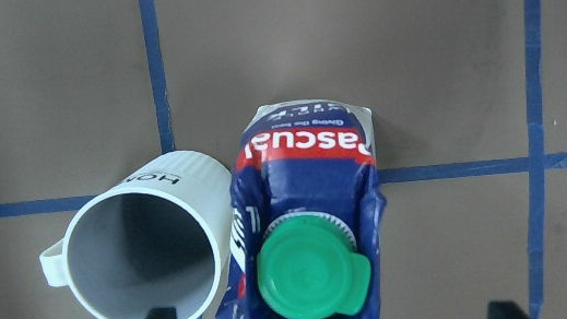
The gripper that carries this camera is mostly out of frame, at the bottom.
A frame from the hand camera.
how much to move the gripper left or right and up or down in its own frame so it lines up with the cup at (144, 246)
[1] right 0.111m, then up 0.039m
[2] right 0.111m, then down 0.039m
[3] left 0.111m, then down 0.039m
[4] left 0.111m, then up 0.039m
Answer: [3] left 0.111m, then down 0.039m
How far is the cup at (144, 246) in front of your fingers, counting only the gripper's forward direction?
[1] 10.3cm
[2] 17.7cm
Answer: [2] 17.7cm
